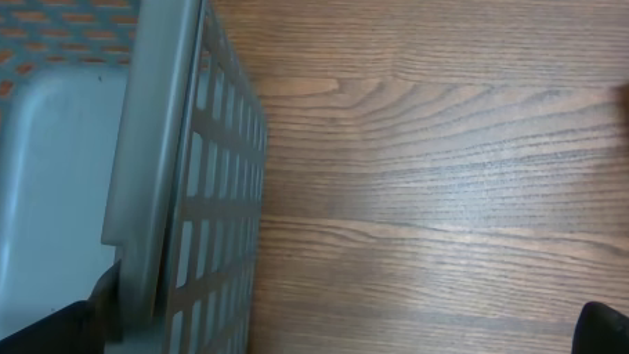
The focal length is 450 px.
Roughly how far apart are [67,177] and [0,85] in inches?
3.61

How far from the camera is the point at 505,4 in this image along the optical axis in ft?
1.236

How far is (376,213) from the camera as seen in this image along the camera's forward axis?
0.376 m

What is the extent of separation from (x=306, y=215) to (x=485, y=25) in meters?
0.224

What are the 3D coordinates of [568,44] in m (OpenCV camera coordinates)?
(0.215, -0.111, 0.367)

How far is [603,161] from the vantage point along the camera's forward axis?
35.6cm

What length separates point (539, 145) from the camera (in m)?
0.363

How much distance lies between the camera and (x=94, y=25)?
317mm

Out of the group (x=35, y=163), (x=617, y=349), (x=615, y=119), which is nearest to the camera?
(x=617, y=349)

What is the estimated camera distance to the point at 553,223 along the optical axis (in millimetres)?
357

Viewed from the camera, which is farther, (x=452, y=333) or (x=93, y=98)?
(x=93, y=98)

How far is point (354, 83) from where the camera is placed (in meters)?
0.388

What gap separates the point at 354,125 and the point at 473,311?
0.182 metres

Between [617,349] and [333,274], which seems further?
[333,274]

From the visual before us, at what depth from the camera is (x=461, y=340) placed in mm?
358

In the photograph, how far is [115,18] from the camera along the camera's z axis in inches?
12.13

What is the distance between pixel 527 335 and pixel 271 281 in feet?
0.694

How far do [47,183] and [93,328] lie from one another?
352 millimetres

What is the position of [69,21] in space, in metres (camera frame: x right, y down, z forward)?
(-0.169, -0.108, 0.313)

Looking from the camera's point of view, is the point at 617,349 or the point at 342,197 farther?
the point at 342,197

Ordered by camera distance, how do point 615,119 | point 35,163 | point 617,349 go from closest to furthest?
point 617,349, point 615,119, point 35,163

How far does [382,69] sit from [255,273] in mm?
205

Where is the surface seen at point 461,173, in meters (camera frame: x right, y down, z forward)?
(0.122, -0.003, 0.370)
